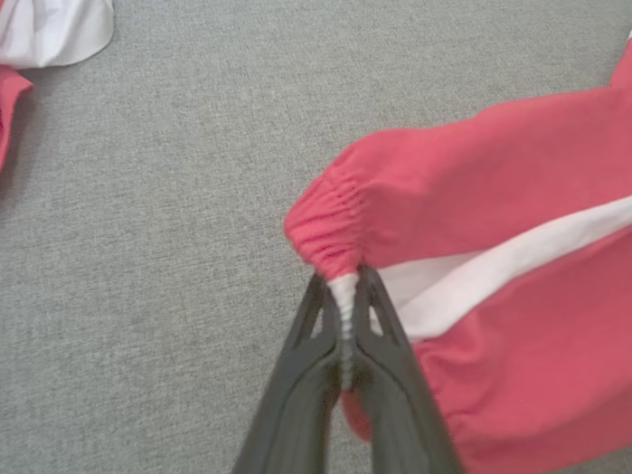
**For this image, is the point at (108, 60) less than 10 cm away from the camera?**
No

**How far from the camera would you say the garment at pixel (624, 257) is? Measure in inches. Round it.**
5 in

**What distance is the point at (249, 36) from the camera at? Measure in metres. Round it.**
0.25 m

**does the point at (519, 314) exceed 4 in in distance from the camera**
Yes

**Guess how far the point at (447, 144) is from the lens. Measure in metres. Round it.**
0.11 m

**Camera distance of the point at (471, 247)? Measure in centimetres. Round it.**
12 cm

